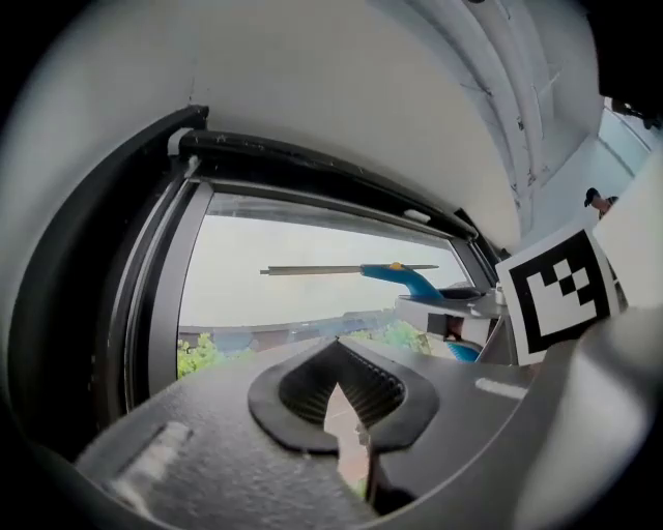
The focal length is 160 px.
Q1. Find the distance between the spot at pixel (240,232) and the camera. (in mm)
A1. ~213 mm

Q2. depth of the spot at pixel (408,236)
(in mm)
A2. ~406 mm

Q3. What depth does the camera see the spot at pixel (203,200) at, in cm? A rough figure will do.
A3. ~17 cm

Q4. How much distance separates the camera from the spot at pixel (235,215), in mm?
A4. ~218 mm

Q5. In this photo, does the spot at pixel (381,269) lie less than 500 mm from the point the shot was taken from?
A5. yep

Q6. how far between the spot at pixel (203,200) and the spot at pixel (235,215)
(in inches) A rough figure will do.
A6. ~2 in

